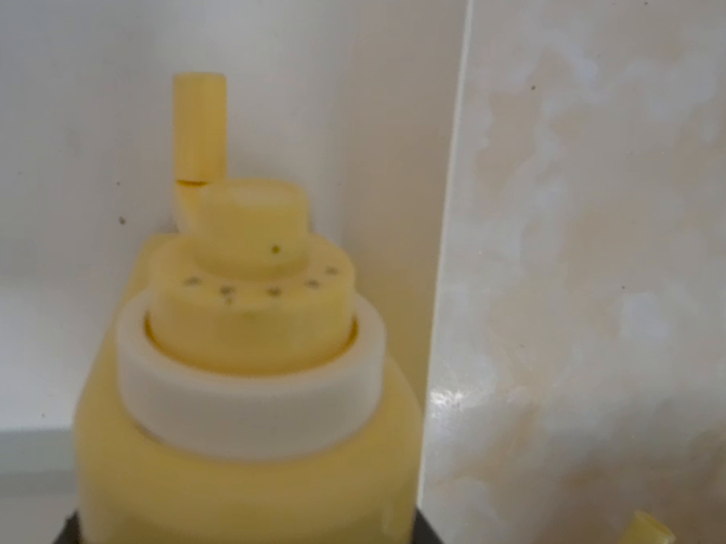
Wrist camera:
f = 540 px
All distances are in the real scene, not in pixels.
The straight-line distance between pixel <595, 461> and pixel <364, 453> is 153 mm.
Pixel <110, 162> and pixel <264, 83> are 41 mm apart.
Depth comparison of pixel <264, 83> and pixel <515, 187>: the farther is pixel <515, 187>.
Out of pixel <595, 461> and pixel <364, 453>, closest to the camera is pixel <364, 453>.
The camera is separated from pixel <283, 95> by 128 mm.
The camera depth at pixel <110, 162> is 118 mm.
